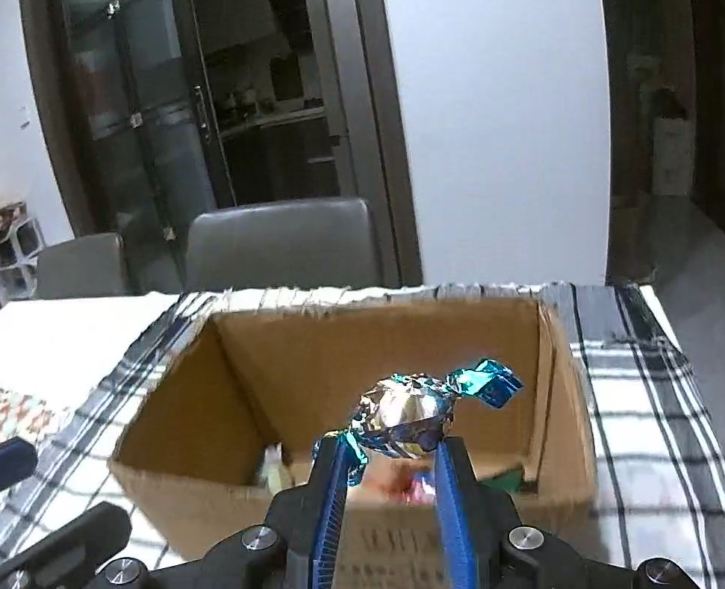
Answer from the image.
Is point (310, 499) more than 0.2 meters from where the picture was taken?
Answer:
No.
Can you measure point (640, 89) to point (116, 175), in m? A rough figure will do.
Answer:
3.40 meters.
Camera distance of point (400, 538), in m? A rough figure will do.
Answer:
0.17 meters.
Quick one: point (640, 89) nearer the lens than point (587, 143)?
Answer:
No.
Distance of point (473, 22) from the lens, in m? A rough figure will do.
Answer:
1.07 meters.
